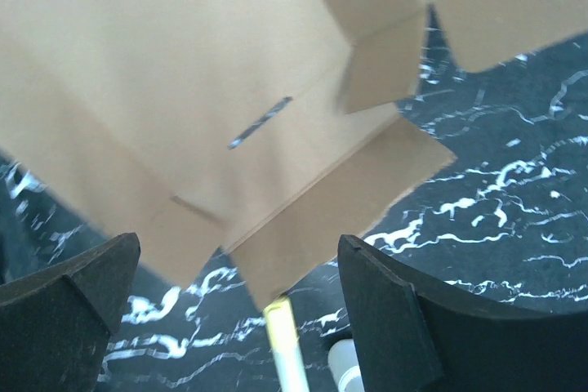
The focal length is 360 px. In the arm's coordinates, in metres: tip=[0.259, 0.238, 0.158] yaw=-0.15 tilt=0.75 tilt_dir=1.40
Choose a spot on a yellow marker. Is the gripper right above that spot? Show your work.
Yellow marker: pixel (280, 326)
Going straight down, the gripper lands at: (238, 200)
Error right in the picture ≈ 0.034 m
Error up in the picture ≈ -0.105 m
Picture right, in the arm's axes = (cos(yaw), sin(yaw)) = (cos(-0.15), sin(-0.15)) = (0.989, -0.149)
Picture up, in the arm's axes = (-sin(yaw), cos(yaw)) = (0.149, 0.989)
Move = error right * picture right + error up * picture up = 0.034 * (0.989, -0.149) + (-0.105) * (0.149, 0.989) = (0.018, -0.109) m
Target = tip + move = (0.259, 0.238) + (0.018, -0.109) = (0.277, 0.129) m
Distance to move = sqrt(0.018^2 + (-0.109)^2) = 0.110 m
Lined up (within 0.02 m)? 0.110 >= 0.02, so no
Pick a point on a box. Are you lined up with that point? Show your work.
Box: pixel (112, 90)
Going straight down, the gripper lands at: (238, 200)
Error right in the picture ≈ -0.095 m
Error up in the picture ≈ 0.087 m
Picture right, in the arm's axes = (cos(yaw), sin(yaw)) = (cos(-0.15), sin(-0.15)) = (0.989, -0.149)
Picture up, in the arm's axes = (-sin(yaw), cos(yaw)) = (0.149, 0.989)
Move = error right * picture right + error up * picture up = -0.095 * (0.989, -0.149) + 0.087 * (0.149, 0.989) = (-0.081, 0.100) m
Target = tip + move = (0.259, 0.238) + (-0.081, 0.100) = (0.178, 0.338) m
Distance to move = sqrt((-0.081)^2 + 0.100^2) = 0.129 m
Lined up (within 0.02 m)? 0.129 >= 0.02, so no
